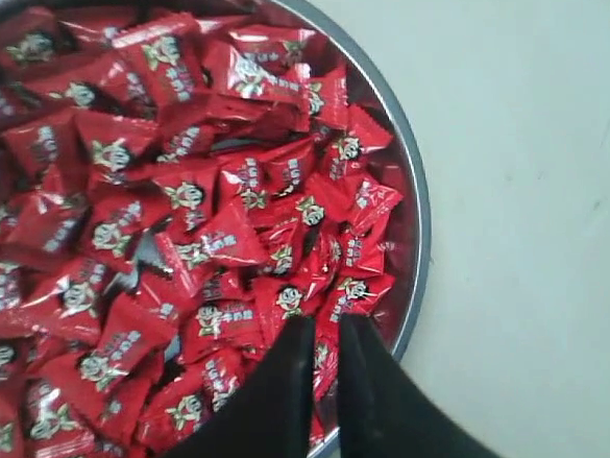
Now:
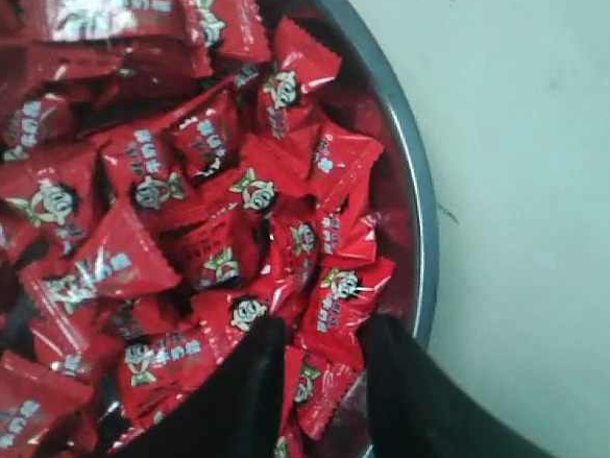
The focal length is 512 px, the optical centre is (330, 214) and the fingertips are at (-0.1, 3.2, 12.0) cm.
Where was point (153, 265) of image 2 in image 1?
[249, 247]
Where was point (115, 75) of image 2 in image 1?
[251, 122]
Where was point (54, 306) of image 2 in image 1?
[180, 262]
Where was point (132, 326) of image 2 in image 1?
[214, 290]
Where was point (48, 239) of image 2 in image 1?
[176, 218]
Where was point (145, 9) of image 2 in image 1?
[286, 87]
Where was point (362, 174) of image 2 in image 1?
[384, 213]
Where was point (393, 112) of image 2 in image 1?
[414, 174]
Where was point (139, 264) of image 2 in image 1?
[241, 244]
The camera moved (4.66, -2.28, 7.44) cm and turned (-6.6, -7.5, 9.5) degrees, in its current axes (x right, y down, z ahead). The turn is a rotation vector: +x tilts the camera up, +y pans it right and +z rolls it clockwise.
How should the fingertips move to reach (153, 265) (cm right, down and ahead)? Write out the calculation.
In image 1: (249, 247)
Lens distortion: small
Corrected for the turn = (249, 247) rotated by (6.6, 7.5, -9.5) degrees = (318, 195)
Parallax in x = 318 - 153 = 165 px
Pixels from centre = 318 - 330 = -12 px
Depth = (focal length * move right - pixels from centre * move ahead) / parallax = (512 * 4.66 - (-12) * 7.44) / 165 = (2385.92 - (-89.28)) / 165 = 2475.2 / 165 = 15.0 cm
Right of the camera = (x - centre x) * depth / focal length = (153 - 330) * 15.0 / 512 = -5.2 cm
Down from the camera = (y - centre y) * depth / focal length = (265 - 214) * 15.0 / 512 = 1.5 cm
From the fingertips = (right, down, depth) - fingertips = (-5.2, 1.5, 15.0) - (-0.1, 3.2, 12.0) = (-5.1, -1.7, 3.0) cm
Is that point where the fingertips would close? no
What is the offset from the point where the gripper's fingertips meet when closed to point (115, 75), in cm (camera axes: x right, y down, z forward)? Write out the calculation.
In image 1: (251, 122)
Lens distortion: small
Corrected for the turn = (251, 122) rotated by (6.6, 7.5, -9.5) degrees = (298, 71)
Parallax in x = 298 - 115 = 183 px
Pixels from centre = 298 - 330 = -32 px
Depth = (focal length * move right - pixels from centre * move ahead) / parallax = (512 * 4.66 - (-32) * 7.44) / 183 = (2385.92 - (-238.08)) / 183 = 2624 / 183 = 14.3 cm
Right of the camera = (x - centre x) * depth / focal length = (115 - 330) * 14.3 / 512 = -6.0 cm
Down from the camera = (y - centre y) * depth / focal length = (75 - 214) * 14.3 / 512 = -3.9 cm
From the fingertips = (right, down, depth) - fingertips = (-6.0, -3.9, 14.3) - (-0.1, 3.2, 12.0) = (-5.9, -7.1, 2.3) cm
Is that point where the fingertips would close? no
